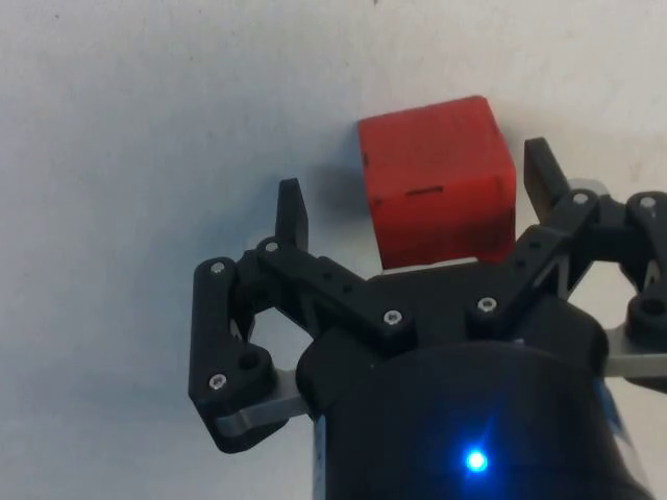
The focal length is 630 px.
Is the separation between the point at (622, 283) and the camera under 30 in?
Yes
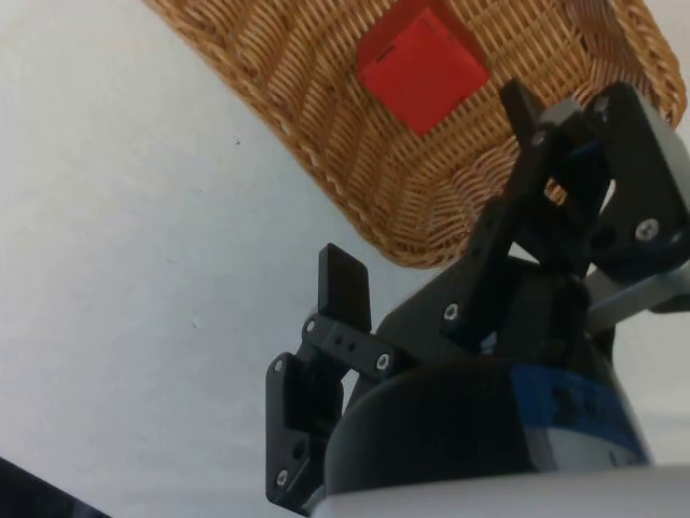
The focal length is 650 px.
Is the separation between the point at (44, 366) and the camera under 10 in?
No
